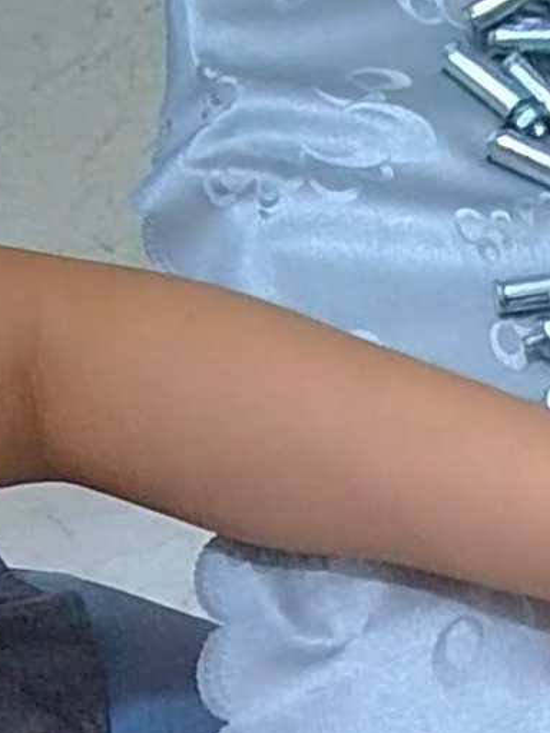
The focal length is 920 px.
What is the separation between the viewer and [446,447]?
0.808 ft

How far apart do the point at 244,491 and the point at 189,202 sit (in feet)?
0.482

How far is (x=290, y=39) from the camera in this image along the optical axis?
39.7 centimetres

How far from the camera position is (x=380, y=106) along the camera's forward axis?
0.376 meters

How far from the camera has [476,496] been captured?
0.788 feet

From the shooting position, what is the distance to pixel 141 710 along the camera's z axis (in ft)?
1.580

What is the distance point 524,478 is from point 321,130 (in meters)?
0.187

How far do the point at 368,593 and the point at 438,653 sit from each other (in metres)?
0.029

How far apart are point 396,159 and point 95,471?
17.0 centimetres

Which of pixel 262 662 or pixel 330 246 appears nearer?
pixel 262 662

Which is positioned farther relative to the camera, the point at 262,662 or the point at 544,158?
the point at 544,158

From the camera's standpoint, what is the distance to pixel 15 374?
0.277 metres

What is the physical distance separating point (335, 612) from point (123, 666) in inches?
9.09

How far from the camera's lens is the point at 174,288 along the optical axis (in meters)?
0.297

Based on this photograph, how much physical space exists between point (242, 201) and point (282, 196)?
0.64 inches

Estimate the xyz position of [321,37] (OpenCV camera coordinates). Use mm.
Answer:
(20, -136, 397)

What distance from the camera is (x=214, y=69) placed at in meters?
0.397

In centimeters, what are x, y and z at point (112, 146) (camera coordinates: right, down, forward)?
(-23.1, -31.1, 136.8)

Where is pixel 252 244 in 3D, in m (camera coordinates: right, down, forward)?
(-0.008, -0.046, 0.358)

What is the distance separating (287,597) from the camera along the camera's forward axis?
300 millimetres
